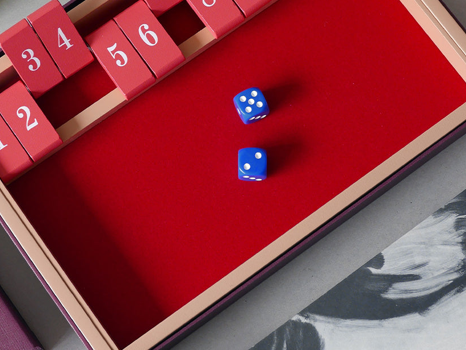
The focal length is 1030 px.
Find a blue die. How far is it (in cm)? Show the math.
Position in the image: (251, 105)
Edge pixels: (242, 92), (260, 119)
Size in pixels = √((260 - 242)² + (119 - 92)²) = 32 px
True size ≈ 1.7 cm
Depth = focal length × true size / size in pixels = 1030 × 1.7 / 32 = 54.7 cm
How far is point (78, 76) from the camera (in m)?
0.569
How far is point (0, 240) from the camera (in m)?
0.572
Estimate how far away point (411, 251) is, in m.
0.571
